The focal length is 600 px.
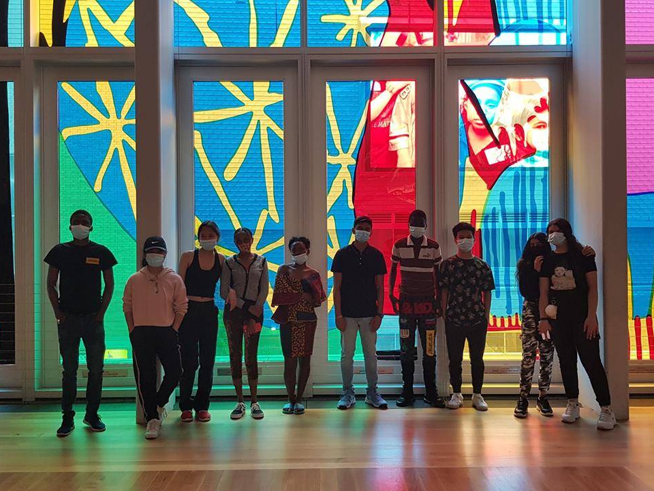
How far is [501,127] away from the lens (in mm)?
5636

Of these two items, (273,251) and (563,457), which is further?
(273,251)

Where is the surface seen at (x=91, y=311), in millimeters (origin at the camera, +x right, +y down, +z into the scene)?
(-1709, 482, 4332)

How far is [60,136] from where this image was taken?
556 cm

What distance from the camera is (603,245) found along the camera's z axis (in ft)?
15.3

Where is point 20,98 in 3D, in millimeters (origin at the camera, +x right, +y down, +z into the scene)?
(-2824, -1351, 5483)

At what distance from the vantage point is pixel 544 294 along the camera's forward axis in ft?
14.9

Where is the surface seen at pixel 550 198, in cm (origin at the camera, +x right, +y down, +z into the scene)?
(208, -44, 562)

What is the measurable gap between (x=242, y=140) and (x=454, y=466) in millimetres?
3440

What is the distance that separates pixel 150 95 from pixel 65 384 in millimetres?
2282

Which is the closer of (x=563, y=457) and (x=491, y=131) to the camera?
(x=563, y=457)

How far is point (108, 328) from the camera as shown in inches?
217

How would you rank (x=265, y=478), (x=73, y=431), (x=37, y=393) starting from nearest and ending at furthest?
(x=265, y=478)
(x=73, y=431)
(x=37, y=393)

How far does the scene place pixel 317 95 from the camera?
221 inches

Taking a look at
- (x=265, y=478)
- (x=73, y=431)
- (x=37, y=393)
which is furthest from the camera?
(x=37, y=393)

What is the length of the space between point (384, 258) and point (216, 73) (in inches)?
91.5

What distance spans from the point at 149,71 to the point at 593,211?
370 centimetres

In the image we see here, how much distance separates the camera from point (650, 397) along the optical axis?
5397mm

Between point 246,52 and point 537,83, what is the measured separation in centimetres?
273

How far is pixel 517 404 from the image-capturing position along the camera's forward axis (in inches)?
190

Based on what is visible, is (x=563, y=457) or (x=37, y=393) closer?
(x=563, y=457)

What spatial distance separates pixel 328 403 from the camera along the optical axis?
5.21 m

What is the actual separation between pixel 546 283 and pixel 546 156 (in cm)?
163
